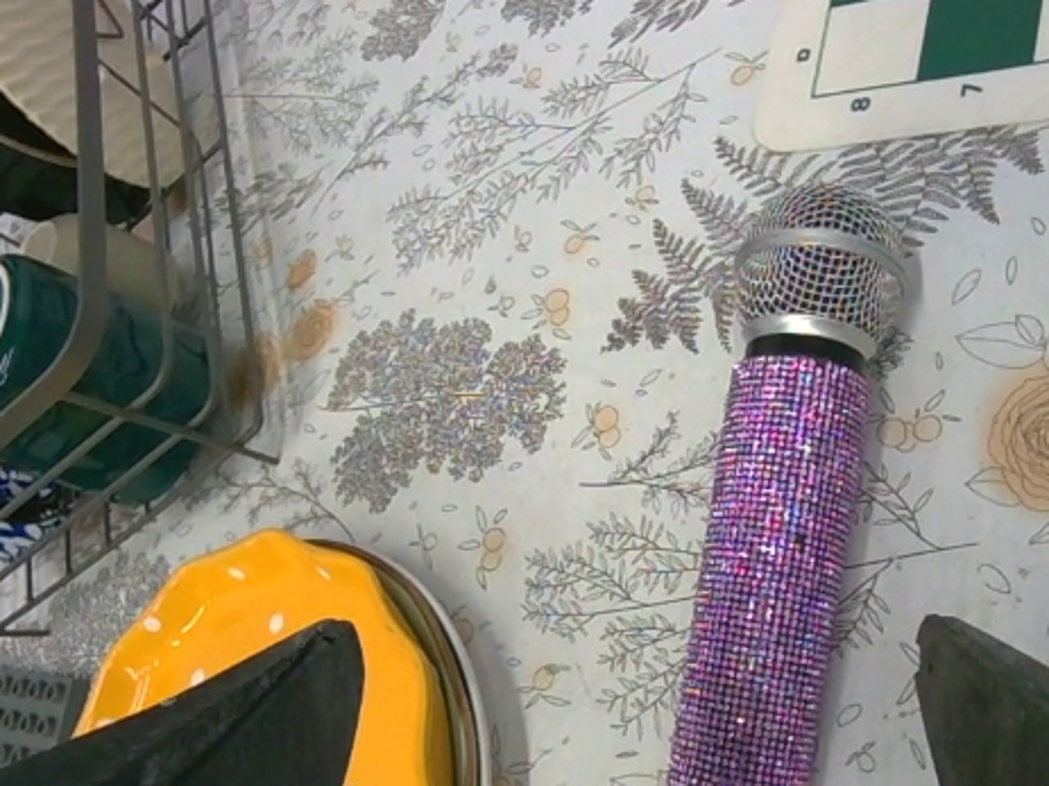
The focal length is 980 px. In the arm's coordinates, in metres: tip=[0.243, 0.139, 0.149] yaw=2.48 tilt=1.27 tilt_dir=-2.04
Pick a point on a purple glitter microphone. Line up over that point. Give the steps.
Purple glitter microphone: at (821, 272)
Spot straight below the gripper: (915, 741)
Error right in the picture ≈ 0.000 m
Error up in the picture ≈ 0.120 m
Picture right, in the arm's axes = (cos(yaw), sin(yaw)) = (cos(2.48), sin(2.48)) = (-0.789, 0.614)
Picture up, in the arm's axes = (-sin(yaw), cos(yaw)) = (-0.614, -0.789)
Move = error right × picture right + error up × picture up = 0.000 × (-0.789, 0.614) + 0.120 × (-0.614, -0.789) = (-0.074, -0.095) m
Target = tip + move = (0.243, 0.139) + (-0.074, -0.095) = (0.169, 0.044) m
Distance to move = √((-0.074)² + (-0.095)²) = 0.120 m
Lined up before the move (within 0.02 m)? 0.120 ≥ 0.02, so no
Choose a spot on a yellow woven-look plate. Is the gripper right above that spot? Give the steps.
Yellow woven-look plate: at (261, 590)
Spot straight below the gripper: (915, 741)
Error right in the picture ≈ -0.228 m
Error up in the picture ≈ 0.066 m
Picture right, in the arm's axes = (cos(yaw), sin(yaw)) = (cos(2.48), sin(2.48)) = (-0.789, 0.614)
Picture up, in the arm's axes = (-sin(yaw), cos(yaw)) = (-0.614, -0.789)
Move = error right × picture right + error up × picture up = -0.228 × (-0.789, 0.614) + 0.066 × (-0.614, -0.789) = (0.139, -0.192) m
Target = tip + move = (0.243, 0.139) + (0.139, -0.192) = (0.382, -0.053) m
Distance to move = √(0.139² + (-0.192)²) = 0.237 m
Lined up (within 0.02 m)? 0.237 ≥ 0.02, so no
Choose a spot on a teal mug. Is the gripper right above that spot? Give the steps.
Teal mug: at (1, 331)
Spot straight below the gripper: (915, 741)
Error right in the picture ≈ -0.299 m
Error up in the picture ≈ 0.159 m
Picture right, in the arm's axes = (cos(yaw), sin(yaw)) = (cos(2.48), sin(2.48)) = (-0.789, 0.614)
Picture up, in the arm's axes = (-sin(yaw), cos(yaw)) = (-0.614, -0.789)
Move = error right × picture right + error up × picture up = -0.299 × (-0.789, 0.614) + 0.159 × (-0.614, -0.789) = (0.138, -0.309) m
Target = tip + move = (0.243, 0.139) + (0.138, -0.309) = (0.381, -0.170) m
Distance to move = √(0.138² + (-0.309)²) = 0.338 m
Lined up (within 0.02 m)? 0.338 ≥ 0.02, so no
